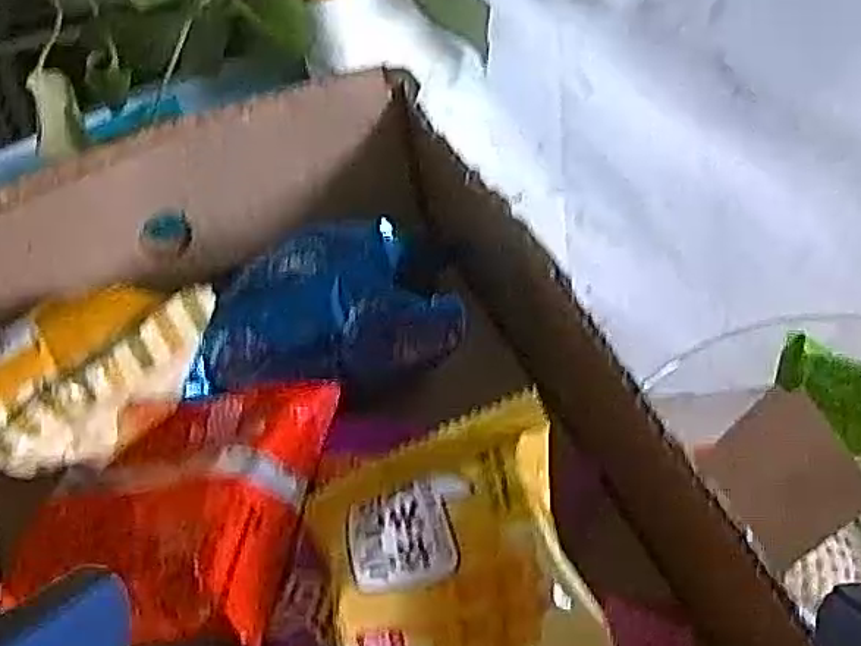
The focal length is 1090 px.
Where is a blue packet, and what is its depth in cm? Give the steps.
Location: (333, 306)
Edges: (325, 382), (332, 222)
Apparent size = sqrt((332 - 325)^2 + (382 - 222)^2) = 160 px
Physical size ≈ 4.9 cm
Distance from the camera = focal length * physical size / apparent size = 1090 * 4.9 / 160 = 33.4 cm
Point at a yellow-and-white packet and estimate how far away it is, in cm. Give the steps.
Location: (69, 379)
Edges: (58, 303), (96, 465)
Apparent size = sqrt((96 - 58)^2 + (465 - 303)^2) = 166 px
Physical size ≈ 4.3 cm
Distance from the camera = focal length * physical size / apparent size = 1090 * 4.3 / 166 = 28.2 cm
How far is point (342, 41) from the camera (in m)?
0.493
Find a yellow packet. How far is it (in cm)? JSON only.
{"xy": [451, 570], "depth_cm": 24.2}
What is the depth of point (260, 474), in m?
0.276
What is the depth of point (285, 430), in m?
0.292
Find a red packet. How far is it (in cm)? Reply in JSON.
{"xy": [172, 511], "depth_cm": 26.9}
